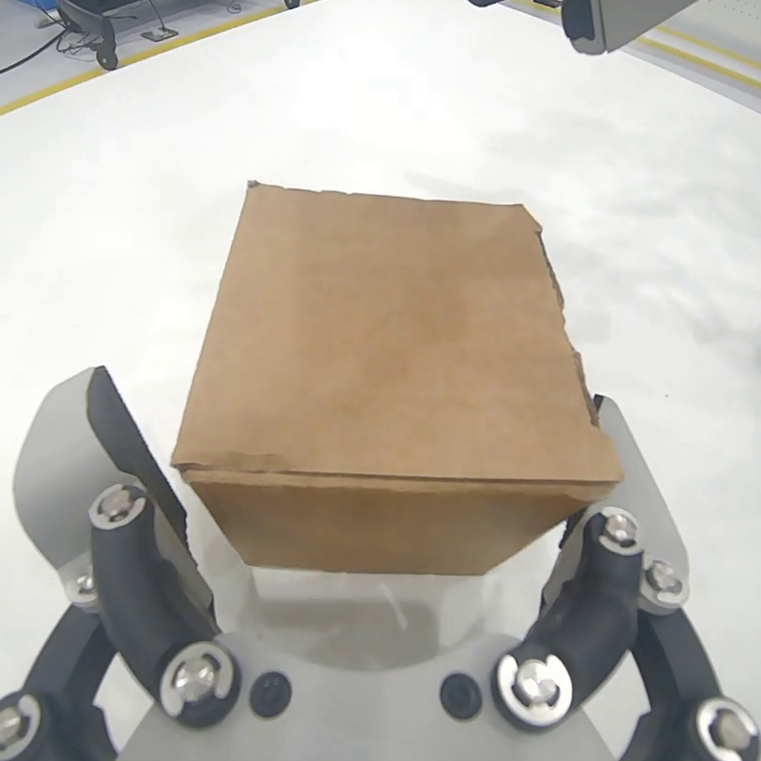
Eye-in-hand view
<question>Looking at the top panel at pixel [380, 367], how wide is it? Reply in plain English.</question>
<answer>Approximately 7.9 cm.</answer>
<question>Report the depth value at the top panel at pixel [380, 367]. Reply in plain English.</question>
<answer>About 9.2 cm.</answer>
